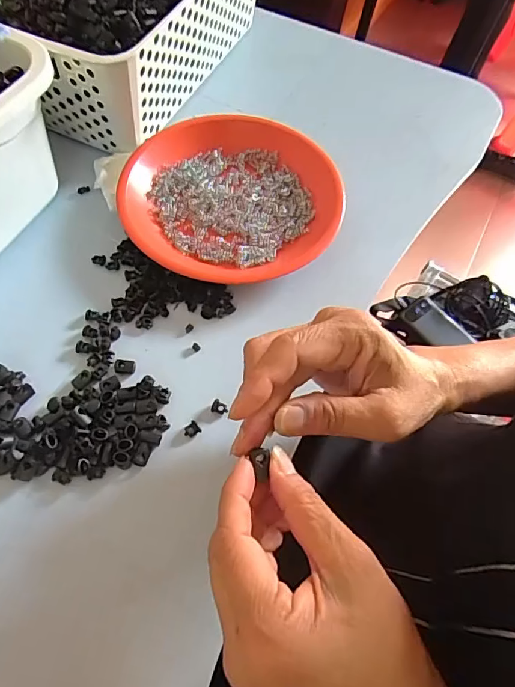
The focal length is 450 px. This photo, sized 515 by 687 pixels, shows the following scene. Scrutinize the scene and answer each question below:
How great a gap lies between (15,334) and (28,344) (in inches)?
0.55

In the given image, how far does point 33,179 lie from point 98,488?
26.1 cm

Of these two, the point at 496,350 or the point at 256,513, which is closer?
the point at 256,513

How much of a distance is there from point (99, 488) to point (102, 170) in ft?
0.960

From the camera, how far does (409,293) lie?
2.773 feet

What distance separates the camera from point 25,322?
1.120 feet

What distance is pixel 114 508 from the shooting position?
0.947ft

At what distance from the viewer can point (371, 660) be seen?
0.189 m

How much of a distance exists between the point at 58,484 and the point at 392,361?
8.73 inches

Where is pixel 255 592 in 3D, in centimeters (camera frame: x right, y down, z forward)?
(-0.2, 9.9, 18.5)

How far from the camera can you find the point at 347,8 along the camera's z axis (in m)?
1.645

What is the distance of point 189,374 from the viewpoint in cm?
34.0

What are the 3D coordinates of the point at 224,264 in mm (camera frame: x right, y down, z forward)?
(-30, -68, 387)

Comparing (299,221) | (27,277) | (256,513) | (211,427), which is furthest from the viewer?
(299,221)

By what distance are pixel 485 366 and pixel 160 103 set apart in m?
0.362

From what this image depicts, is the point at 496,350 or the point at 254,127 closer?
the point at 496,350

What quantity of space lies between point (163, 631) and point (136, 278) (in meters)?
0.250

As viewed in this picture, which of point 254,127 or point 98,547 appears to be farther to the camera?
point 254,127

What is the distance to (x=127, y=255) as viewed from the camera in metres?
0.377

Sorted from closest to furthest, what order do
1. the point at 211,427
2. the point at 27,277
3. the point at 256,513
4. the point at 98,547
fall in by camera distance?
the point at 256,513
the point at 98,547
the point at 211,427
the point at 27,277

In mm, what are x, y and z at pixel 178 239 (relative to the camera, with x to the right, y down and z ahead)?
(-71, -92, 393)

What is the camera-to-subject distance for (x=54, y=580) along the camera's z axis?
26.4cm

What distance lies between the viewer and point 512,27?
4.953 feet
